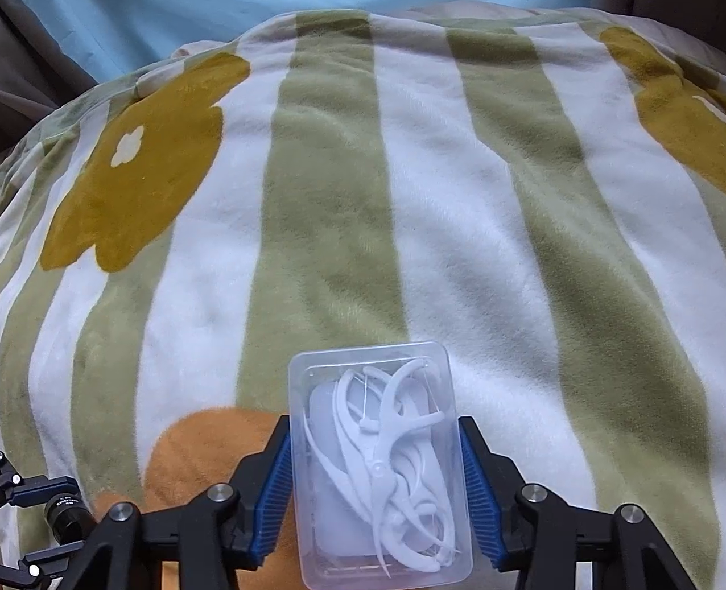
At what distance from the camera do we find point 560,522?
0.176 feet

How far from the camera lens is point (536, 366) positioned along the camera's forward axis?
129 mm

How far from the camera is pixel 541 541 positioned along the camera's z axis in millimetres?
50

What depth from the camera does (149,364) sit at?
0.151 metres

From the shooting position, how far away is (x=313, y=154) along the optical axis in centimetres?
19.5

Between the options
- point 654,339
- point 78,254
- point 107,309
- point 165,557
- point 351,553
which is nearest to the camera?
point 165,557

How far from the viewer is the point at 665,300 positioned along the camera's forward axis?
12.1 centimetres

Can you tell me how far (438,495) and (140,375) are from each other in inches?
5.98

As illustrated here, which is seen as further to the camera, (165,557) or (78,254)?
(78,254)

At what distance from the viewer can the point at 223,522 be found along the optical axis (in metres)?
0.061

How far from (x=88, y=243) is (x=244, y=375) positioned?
0.715 ft

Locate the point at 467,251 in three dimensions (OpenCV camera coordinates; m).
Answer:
(0.047, -0.020, 0.152)

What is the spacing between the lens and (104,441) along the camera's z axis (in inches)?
5.53

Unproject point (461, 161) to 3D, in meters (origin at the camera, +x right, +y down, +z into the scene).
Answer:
(0.054, -0.075, 0.180)

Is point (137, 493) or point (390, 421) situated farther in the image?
point (137, 493)

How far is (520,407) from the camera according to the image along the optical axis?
122 millimetres

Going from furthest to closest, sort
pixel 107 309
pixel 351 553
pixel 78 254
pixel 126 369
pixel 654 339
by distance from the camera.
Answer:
pixel 78 254
pixel 107 309
pixel 126 369
pixel 654 339
pixel 351 553

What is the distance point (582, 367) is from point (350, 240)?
0.393ft

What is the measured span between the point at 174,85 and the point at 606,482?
456 mm

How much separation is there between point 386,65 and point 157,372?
0.922 ft

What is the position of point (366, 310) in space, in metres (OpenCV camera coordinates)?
(0.001, 0.007, 0.147)

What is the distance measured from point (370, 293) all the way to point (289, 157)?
10.7cm
